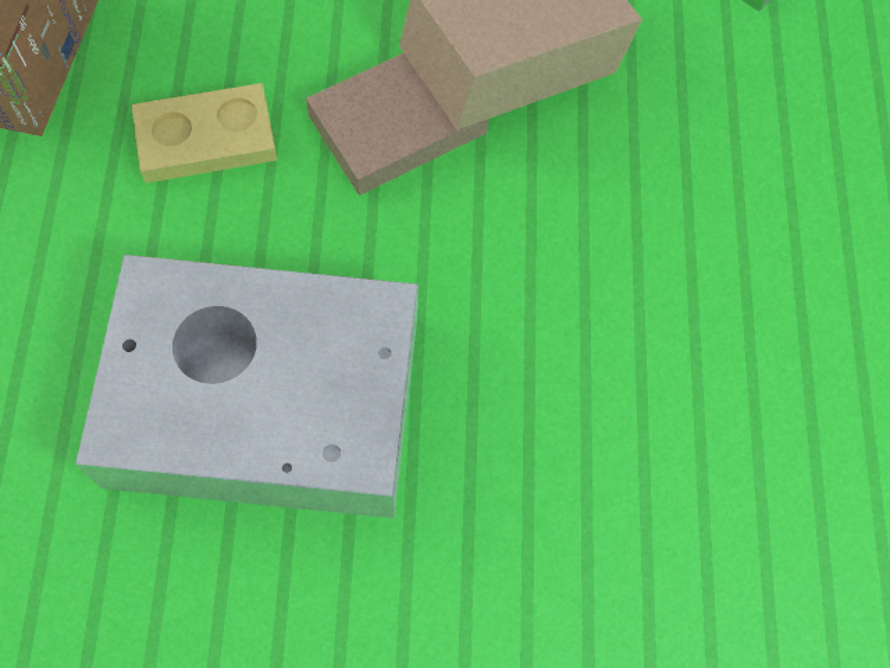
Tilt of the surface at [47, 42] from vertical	0°
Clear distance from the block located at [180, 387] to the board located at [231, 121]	5.9 cm
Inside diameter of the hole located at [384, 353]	0.6 cm
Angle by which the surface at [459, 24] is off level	11°
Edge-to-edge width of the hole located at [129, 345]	0.6 cm
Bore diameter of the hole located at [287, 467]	0.4 cm
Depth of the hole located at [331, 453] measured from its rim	0.4 cm
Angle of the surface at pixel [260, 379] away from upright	90°
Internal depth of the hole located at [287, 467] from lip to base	0.6 cm
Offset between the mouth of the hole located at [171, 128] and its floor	0.5 cm
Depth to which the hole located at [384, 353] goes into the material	0.3 cm
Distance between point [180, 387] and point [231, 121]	15.4 cm
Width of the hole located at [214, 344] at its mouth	3.5 cm
